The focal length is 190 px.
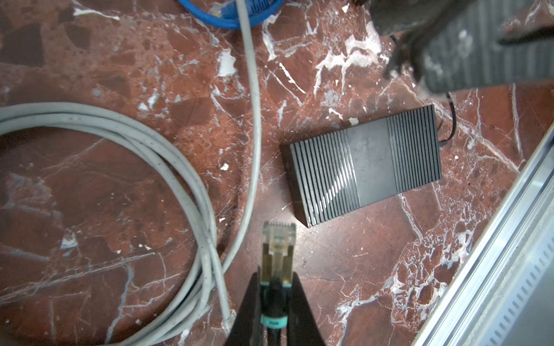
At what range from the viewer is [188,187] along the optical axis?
0.521 feet

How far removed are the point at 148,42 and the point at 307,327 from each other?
191 mm

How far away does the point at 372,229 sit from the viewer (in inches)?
8.00

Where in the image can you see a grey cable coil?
[119, 134]

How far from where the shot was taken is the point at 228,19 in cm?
14.5

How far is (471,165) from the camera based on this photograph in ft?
0.742

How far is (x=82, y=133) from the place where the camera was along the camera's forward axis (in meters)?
0.140

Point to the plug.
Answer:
(278, 248)

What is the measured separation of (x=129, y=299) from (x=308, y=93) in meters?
0.220

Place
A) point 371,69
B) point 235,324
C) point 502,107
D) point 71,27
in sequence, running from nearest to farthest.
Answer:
point 235,324 < point 71,27 < point 371,69 < point 502,107

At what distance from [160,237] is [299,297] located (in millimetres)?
132

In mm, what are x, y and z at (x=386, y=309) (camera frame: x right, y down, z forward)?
(123, 143, 217)

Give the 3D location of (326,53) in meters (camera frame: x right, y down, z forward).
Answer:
(0.046, -0.100, 0.176)

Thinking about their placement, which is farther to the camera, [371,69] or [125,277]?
[371,69]

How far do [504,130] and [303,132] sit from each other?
10.10 inches

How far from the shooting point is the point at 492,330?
0.255 m

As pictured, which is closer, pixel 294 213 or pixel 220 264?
pixel 220 264

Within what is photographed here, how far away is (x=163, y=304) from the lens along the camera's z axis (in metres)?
0.162

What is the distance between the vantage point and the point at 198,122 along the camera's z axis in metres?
0.157
